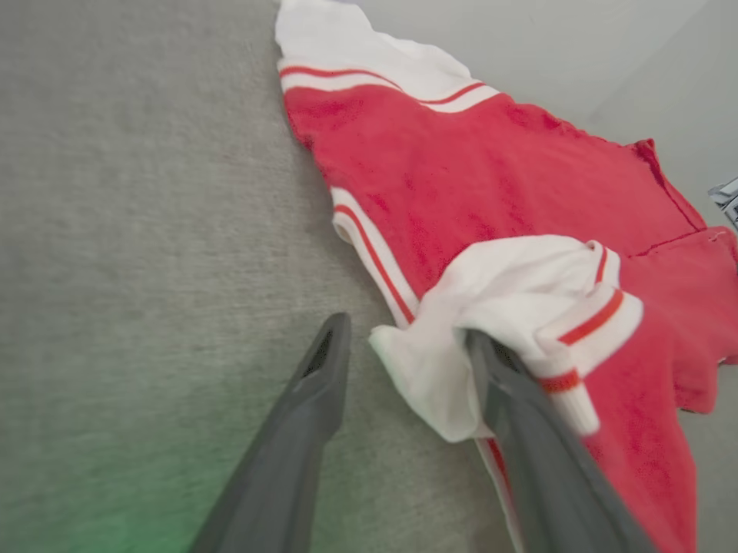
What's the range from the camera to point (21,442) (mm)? 112 millimeters
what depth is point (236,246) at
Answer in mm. 166 millimeters
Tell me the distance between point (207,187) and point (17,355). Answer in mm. 86 millimeters
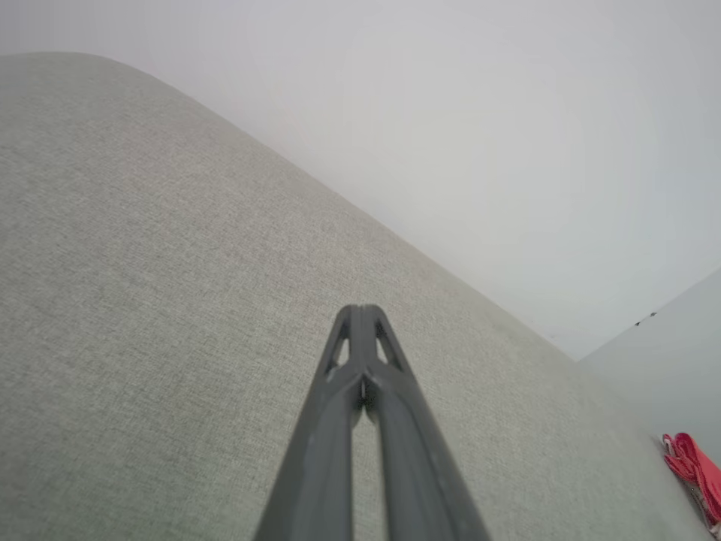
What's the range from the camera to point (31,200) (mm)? 214 millimeters
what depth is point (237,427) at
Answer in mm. 193 millimeters
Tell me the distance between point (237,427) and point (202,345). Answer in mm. 50 millimeters
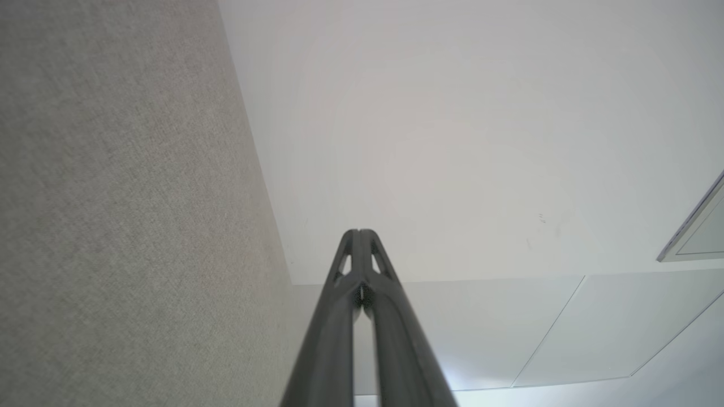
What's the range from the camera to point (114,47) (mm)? 164 millimeters
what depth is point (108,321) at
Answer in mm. 153 millimeters
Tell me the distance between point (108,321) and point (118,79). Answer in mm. 145 millimeters
